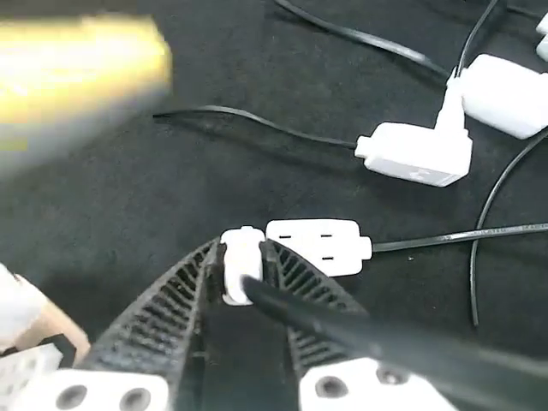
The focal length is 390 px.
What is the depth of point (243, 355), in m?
0.209
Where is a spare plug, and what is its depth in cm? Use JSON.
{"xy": [415, 154], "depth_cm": 20.0}
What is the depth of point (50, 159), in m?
0.243
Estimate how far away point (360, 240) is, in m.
0.204
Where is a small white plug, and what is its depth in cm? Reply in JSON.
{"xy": [233, 266], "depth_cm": 12.4}
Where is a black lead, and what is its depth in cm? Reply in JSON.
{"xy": [360, 338], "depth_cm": 8.5}
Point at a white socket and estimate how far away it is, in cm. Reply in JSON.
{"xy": [316, 244], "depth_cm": 19.8}
